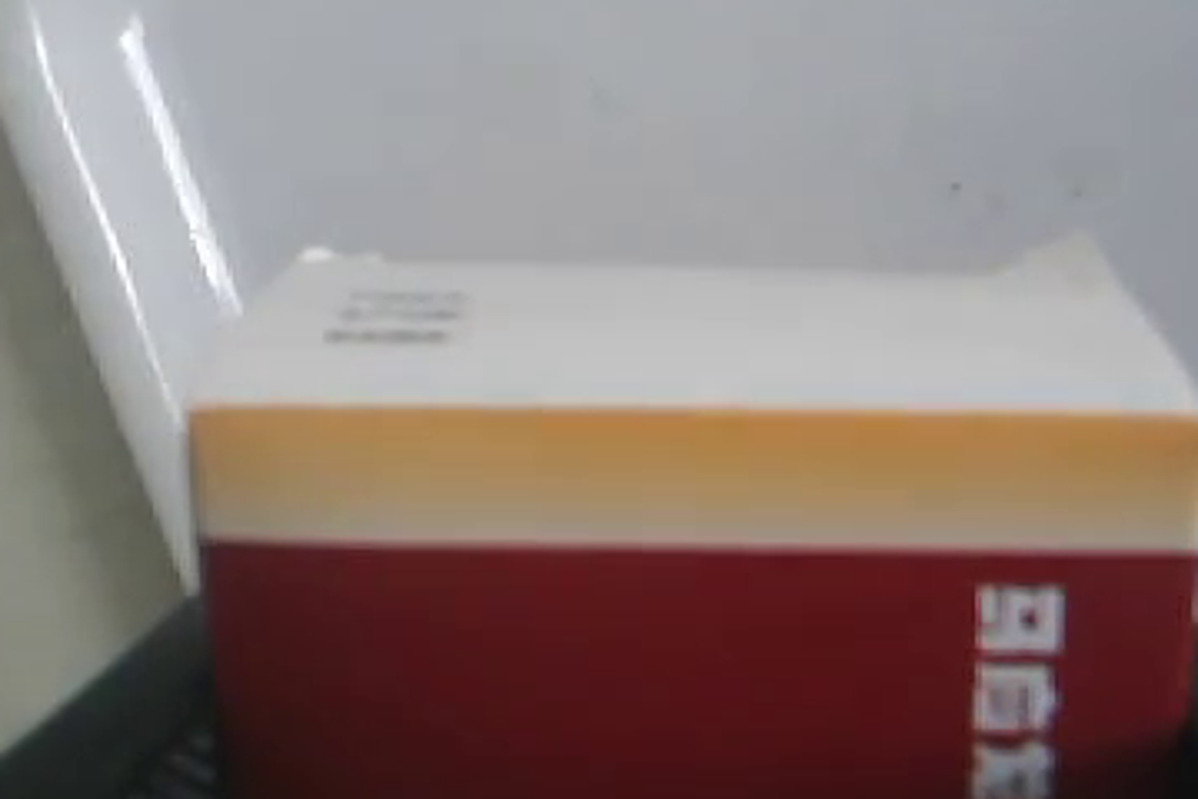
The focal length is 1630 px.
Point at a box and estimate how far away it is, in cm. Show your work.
Pixel: (707, 644)
Opposite edges: (221, 697), (1189, 684)
Span in the image = √((1189 − 221)² + (697 − 684)²) = 968 px
True span ≈ 5.6 cm
Depth = focal length × true span / span in the image = 1630 × 5.6 / 968 = 9.4 cm
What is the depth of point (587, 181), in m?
0.211
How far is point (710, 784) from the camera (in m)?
0.093
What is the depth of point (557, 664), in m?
0.091
